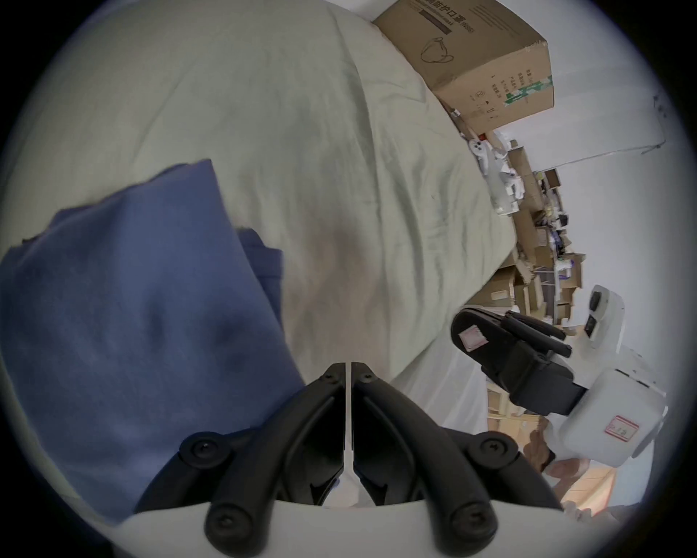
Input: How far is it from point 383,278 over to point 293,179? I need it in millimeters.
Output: 117 mm.
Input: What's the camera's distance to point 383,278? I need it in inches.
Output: 7.6 in.
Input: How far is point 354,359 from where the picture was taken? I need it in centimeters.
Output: 16.5 cm.
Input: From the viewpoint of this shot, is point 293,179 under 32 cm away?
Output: Yes.
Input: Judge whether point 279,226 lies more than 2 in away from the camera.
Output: Yes.
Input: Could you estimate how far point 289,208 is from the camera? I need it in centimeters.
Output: 14.4 cm.
